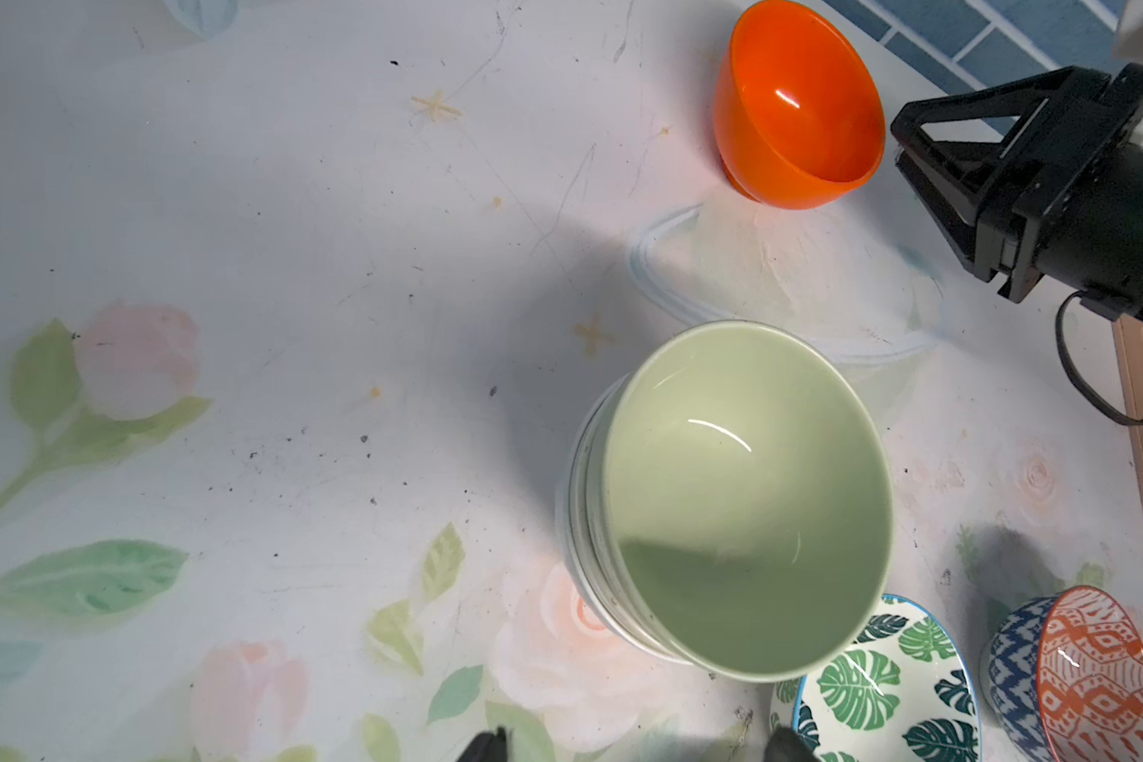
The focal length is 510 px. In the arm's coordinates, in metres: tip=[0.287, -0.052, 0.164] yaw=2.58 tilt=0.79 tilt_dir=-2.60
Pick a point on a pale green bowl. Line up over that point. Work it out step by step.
Pale green bowl: at (744, 489)
Spot straight below the gripper: (496, 636)
Gap right in the picture ≈ 0.095 m
Gap up in the picture ≈ 0.059 m
Picture right, in the arm's axes = (cos(yaw), sin(yaw)) = (cos(2.58), sin(2.58)) = (-0.846, 0.533)
Picture up, in the arm's axes = (-sin(yaw), cos(yaw)) = (-0.533, -0.846)
Move = gap right × picture right + gap up × picture up = 0.095 × (-0.846, 0.533) + 0.059 × (-0.533, -0.846) = (-0.112, 0.001) m
Goal = tip + move = (0.287, -0.052) + (-0.112, 0.001) = (0.175, -0.051) m
Length of the move = √((-0.112)² + 0.001²) = 0.112 m
Lined up already (within 0.02 m)? 0.112 ≥ 0.02, so no
